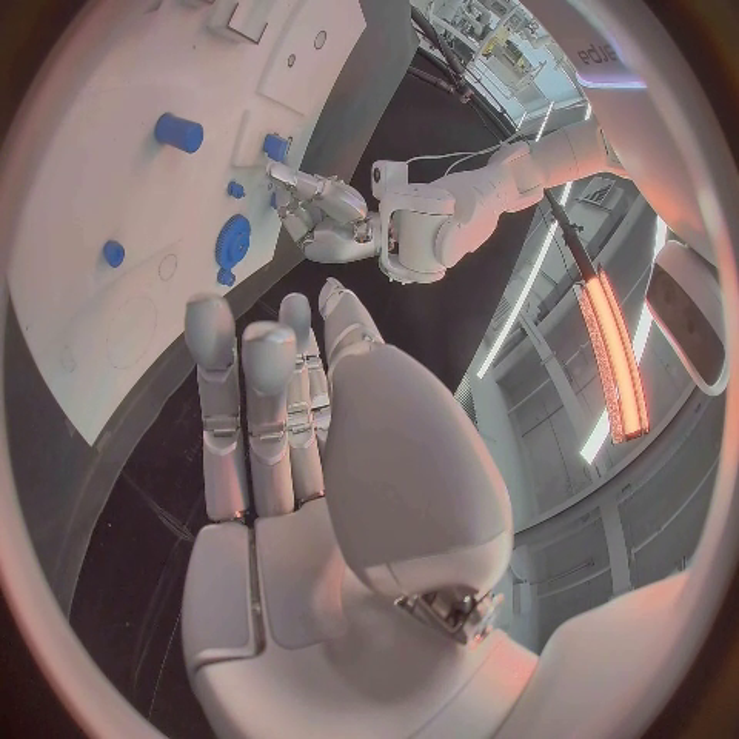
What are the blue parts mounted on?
A white board
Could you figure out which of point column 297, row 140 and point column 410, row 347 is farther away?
point column 410, row 347
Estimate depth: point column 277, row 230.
13.7 inches
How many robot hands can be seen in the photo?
Two robot hands can be seen.
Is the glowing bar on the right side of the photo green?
No, it glows orange-red.
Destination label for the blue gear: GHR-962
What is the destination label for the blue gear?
GHR-962
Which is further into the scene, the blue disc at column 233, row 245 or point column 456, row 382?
point column 456, row 382
